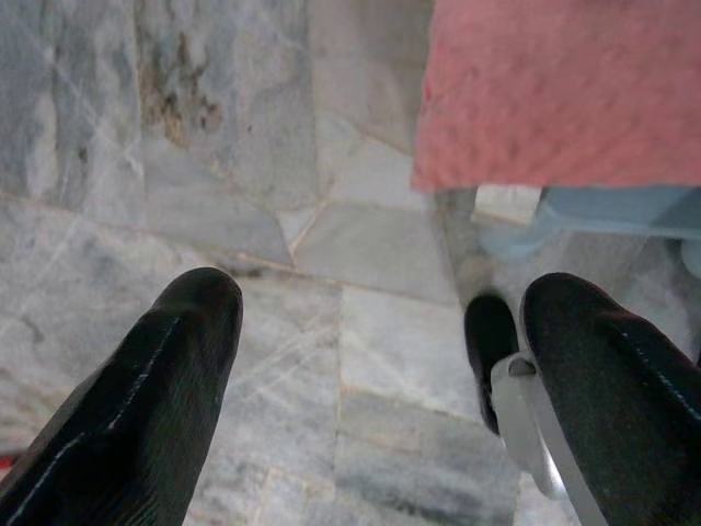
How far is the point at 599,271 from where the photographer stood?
1.961ft

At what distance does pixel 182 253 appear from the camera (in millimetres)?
727

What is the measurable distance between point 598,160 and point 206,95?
24.25 inches

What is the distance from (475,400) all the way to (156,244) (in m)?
0.57

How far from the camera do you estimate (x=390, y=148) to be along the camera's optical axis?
0.65 metres

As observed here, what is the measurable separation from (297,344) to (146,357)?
648mm

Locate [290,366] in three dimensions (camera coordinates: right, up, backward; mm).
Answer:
(-102, -158, -708)

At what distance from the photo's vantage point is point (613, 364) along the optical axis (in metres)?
0.07

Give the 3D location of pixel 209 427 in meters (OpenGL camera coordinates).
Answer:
(-0.028, -0.031, -0.084)

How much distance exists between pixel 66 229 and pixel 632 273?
0.90 metres

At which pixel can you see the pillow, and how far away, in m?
(559, 94), 0.268 m

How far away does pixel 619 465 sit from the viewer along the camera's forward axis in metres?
0.07

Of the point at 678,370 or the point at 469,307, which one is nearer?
the point at 678,370

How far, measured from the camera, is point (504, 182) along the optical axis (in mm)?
305

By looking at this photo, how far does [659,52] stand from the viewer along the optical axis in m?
0.24

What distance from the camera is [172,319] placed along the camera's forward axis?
0.245 ft

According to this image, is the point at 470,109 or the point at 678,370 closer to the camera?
the point at 678,370

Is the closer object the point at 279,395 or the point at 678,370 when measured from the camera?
the point at 678,370
